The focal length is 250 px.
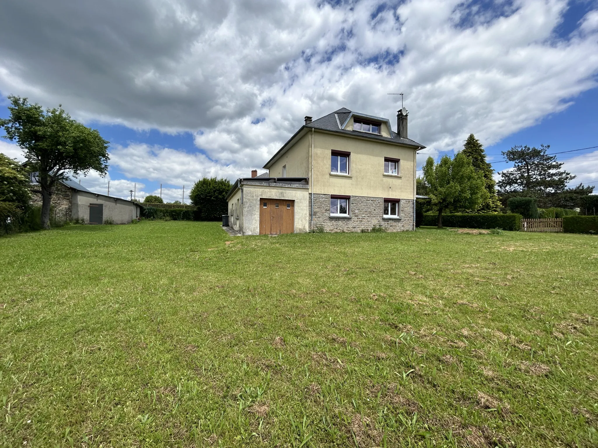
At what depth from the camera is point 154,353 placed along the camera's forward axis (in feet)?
8.33

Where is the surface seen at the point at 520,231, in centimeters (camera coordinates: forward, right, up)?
(1944, 1755, -57)

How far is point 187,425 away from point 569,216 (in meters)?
26.7

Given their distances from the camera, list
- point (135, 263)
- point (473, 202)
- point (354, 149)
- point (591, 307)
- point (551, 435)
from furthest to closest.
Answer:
point (473, 202), point (354, 149), point (135, 263), point (591, 307), point (551, 435)

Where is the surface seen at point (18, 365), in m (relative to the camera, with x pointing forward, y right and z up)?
(2.31, -2.64, -1.34)

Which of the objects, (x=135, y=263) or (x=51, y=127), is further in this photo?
(x=51, y=127)

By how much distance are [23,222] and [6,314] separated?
15046mm

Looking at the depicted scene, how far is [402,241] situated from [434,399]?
32.5ft

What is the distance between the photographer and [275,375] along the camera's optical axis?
2.23 meters

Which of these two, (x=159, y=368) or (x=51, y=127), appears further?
(x=51, y=127)

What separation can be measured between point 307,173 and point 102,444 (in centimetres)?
1449

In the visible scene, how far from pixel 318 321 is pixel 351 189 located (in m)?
13.5

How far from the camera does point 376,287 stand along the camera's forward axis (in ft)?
15.3

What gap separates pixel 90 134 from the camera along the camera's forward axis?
1584 centimetres

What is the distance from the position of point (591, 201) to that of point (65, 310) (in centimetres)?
4434

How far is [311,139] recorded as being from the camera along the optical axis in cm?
1465

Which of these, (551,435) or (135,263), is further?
(135,263)

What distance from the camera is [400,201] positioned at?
1770 cm

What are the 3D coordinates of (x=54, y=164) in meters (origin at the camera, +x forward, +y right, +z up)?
(16.03, -15.95, 3.86)

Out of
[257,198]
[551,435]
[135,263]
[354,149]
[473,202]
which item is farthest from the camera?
[473,202]

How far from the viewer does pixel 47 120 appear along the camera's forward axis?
49.5 feet

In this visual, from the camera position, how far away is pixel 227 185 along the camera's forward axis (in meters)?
32.9

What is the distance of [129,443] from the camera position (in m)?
1.59
